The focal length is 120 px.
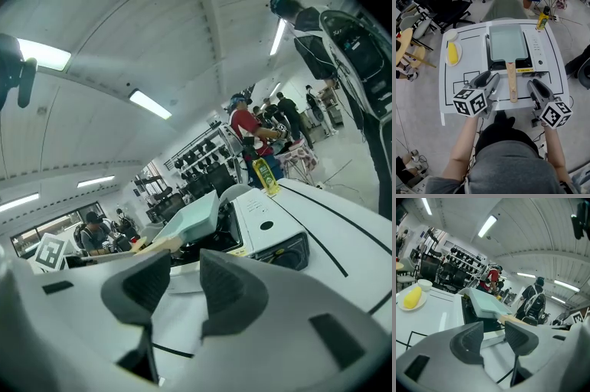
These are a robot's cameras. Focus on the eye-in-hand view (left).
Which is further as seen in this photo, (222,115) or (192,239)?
(222,115)

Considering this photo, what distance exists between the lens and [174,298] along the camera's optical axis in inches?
8.77

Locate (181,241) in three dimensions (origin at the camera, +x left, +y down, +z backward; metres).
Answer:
(0.026, 0.083, -0.202)

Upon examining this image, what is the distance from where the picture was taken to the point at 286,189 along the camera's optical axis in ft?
1.19

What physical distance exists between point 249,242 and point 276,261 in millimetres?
48

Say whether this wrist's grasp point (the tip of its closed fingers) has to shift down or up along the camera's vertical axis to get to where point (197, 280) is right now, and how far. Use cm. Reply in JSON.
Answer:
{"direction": "down", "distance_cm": 10.3}

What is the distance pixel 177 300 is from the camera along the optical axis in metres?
0.21

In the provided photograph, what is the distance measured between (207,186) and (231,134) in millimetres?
1287

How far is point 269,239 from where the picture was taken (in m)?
0.15

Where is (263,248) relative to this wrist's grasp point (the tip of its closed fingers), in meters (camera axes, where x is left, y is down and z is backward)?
(-0.111, 0.019, -0.037)

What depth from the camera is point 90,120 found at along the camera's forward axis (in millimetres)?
1281

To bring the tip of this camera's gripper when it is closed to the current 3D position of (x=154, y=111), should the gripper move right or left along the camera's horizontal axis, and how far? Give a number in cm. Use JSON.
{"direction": "left", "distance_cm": 74.1}

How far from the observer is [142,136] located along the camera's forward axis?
276.2 centimetres

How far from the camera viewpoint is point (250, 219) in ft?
0.73

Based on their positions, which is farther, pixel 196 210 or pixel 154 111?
pixel 154 111

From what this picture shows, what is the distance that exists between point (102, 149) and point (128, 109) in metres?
1.20

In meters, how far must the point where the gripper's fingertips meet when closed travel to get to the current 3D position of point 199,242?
0.16

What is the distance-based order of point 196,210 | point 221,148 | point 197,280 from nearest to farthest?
1. point 197,280
2. point 196,210
3. point 221,148

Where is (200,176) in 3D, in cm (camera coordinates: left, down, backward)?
(-10.2, -38.9, -229.4)

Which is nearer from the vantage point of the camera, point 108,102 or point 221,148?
point 108,102

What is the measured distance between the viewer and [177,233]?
20.5 centimetres

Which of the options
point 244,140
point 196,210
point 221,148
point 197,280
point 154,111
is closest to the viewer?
point 197,280

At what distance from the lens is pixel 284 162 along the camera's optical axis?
4.177 ft

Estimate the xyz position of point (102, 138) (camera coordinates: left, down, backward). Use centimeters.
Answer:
(196.9, -122.9, -185.8)

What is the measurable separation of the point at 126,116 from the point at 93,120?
2.162ft

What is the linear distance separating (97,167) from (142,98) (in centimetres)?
229.2

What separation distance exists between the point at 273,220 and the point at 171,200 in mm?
1857
